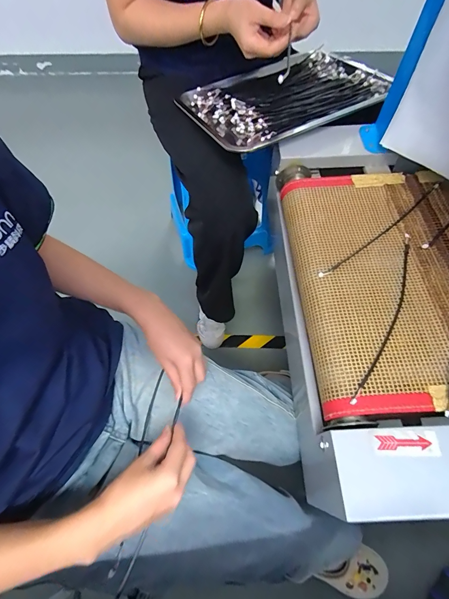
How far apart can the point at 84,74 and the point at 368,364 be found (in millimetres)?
2229

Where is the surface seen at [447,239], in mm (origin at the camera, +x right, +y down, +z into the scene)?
(340, -91, 479)

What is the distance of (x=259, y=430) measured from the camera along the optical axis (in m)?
0.490

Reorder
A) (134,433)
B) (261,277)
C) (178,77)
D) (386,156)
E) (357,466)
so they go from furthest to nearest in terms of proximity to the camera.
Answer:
1. (261,277)
2. (178,77)
3. (386,156)
4. (134,433)
5. (357,466)

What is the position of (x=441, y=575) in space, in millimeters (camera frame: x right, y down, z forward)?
(510, 647, 737)

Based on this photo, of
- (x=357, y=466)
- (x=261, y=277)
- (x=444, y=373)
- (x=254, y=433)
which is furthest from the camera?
(x=261, y=277)

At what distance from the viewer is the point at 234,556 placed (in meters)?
0.409

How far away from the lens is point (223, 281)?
768 mm

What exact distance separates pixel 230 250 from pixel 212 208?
0.337 feet

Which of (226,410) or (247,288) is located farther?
(247,288)

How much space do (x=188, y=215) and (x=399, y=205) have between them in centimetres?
42.1

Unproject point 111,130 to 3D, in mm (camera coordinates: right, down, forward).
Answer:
(-714, -1068, 1986)

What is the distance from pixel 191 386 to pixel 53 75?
222.9 cm

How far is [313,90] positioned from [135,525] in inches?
30.99

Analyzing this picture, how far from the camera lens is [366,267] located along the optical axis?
46.2 cm

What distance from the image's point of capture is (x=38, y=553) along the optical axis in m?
0.281

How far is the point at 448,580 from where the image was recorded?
73.6cm

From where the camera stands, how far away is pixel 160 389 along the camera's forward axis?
1.521 ft

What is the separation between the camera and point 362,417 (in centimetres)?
37.0

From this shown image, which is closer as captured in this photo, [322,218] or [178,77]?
[322,218]

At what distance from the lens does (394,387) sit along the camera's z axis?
1.250ft

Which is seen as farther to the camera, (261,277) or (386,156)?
(261,277)

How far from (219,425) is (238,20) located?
680 mm
